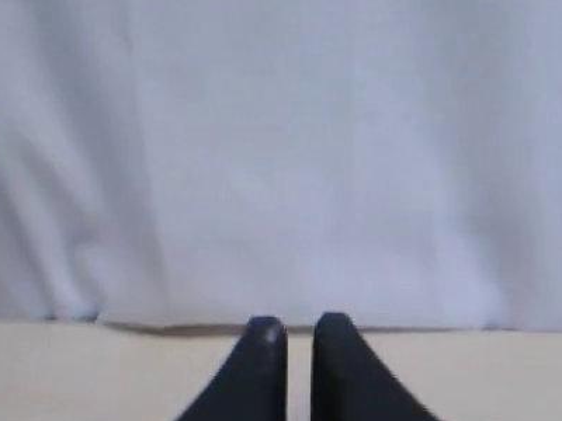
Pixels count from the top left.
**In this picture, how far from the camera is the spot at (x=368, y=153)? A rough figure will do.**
63 centimeters

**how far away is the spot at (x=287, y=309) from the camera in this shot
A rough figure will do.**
73 centimeters

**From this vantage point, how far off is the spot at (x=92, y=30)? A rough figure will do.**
64 centimeters

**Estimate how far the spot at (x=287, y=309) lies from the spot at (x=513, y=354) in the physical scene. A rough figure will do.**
23 centimeters

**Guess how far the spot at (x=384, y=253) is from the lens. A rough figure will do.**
68 centimeters

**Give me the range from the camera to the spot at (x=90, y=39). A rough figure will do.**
65 centimeters

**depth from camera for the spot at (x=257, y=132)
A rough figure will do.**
65 centimeters

